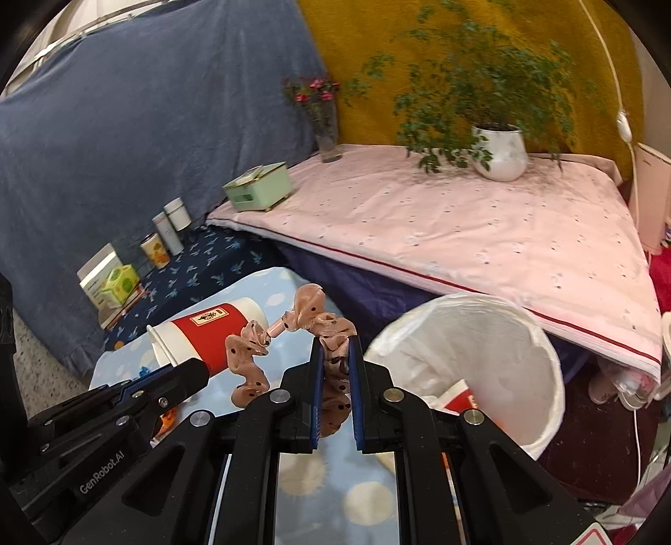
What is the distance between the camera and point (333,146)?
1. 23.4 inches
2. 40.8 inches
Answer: 2.
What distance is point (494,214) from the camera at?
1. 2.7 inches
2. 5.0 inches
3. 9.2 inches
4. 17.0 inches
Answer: 4.
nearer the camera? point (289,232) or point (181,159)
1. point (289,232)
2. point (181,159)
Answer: 1.
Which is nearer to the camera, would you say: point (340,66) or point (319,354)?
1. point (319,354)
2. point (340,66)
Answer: 1.
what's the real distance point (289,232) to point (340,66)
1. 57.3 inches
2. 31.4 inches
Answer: 2.
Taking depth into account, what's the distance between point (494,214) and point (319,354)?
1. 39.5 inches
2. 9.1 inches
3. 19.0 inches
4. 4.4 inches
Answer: 3.
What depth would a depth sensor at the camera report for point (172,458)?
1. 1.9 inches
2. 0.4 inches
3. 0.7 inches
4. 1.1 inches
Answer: 1.
